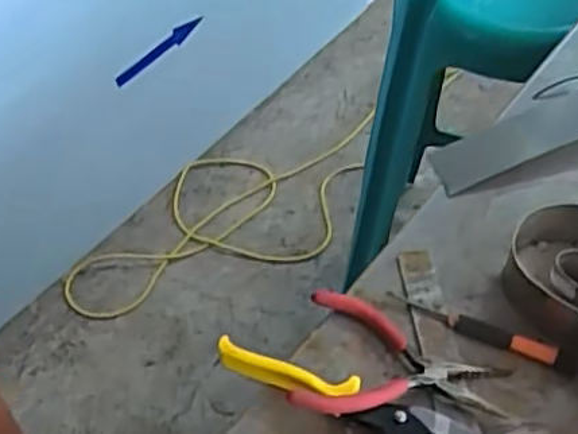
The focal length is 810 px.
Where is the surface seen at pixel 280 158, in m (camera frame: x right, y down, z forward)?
(-0.018, -0.128, 1.758)

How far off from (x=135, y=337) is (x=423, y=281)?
0.92m

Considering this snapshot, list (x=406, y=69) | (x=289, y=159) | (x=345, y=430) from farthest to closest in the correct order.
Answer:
(x=289, y=159) > (x=406, y=69) > (x=345, y=430)

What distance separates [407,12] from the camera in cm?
101.7

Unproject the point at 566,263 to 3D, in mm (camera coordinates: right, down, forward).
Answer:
(198, 33, 574)

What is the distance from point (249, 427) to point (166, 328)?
91.8 cm

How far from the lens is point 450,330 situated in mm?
597

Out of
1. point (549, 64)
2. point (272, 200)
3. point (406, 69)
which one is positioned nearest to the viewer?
point (549, 64)

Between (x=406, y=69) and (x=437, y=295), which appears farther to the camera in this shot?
(x=406, y=69)

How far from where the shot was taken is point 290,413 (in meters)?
0.57

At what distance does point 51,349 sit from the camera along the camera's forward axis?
1452mm

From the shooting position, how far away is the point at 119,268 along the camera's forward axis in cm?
153.3

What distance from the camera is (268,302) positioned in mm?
1475

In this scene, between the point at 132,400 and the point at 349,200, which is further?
the point at 349,200

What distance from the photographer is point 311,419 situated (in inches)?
22.34

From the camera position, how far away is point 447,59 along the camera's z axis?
3.205 feet

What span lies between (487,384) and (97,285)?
3.491 ft

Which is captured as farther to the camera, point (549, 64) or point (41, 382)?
point (41, 382)

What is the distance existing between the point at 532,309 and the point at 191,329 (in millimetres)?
934

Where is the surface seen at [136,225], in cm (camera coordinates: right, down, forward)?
(-30.5, 1.8, 162.2)

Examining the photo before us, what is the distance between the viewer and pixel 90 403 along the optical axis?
137.5 centimetres

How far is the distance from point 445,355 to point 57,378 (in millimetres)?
988

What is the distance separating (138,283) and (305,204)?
0.36 m
